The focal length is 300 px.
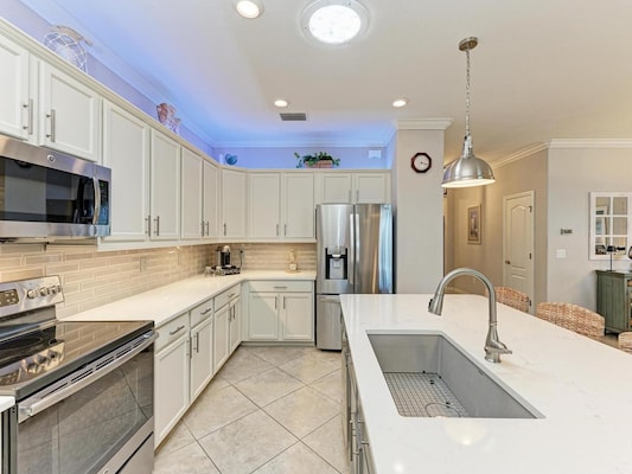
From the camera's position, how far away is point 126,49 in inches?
86.8

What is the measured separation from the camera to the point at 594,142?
13.4 feet

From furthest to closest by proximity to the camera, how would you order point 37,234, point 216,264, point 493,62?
point 216,264 → point 493,62 → point 37,234

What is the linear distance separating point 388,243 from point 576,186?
3.06m

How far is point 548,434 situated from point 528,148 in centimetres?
495

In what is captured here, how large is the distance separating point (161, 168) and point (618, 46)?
11.2ft

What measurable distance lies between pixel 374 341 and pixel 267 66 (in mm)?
2149

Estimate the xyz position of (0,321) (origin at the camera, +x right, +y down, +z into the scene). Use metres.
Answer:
(-1.49, 0.40, 1.46)

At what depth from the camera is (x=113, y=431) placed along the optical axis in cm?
148

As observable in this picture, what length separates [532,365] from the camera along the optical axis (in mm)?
1141

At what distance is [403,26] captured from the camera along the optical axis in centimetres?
185

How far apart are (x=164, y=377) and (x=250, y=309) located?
5.63 feet

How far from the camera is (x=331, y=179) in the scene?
3.95 m

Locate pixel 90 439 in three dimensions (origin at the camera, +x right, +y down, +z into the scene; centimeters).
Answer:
(-98, 88, 135)

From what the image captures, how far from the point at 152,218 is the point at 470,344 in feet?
7.23

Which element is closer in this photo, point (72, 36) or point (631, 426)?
point (631, 426)

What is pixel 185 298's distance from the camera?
8.15 ft

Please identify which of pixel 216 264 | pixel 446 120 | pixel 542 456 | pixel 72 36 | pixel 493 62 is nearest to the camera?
pixel 542 456

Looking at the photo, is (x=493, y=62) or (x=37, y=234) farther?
(x=493, y=62)

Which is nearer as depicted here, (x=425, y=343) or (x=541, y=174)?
(x=425, y=343)

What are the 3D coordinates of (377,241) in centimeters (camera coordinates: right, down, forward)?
(71, 5, 343)

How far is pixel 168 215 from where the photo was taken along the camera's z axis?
2.49 metres

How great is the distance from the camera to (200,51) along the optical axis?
219 centimetres
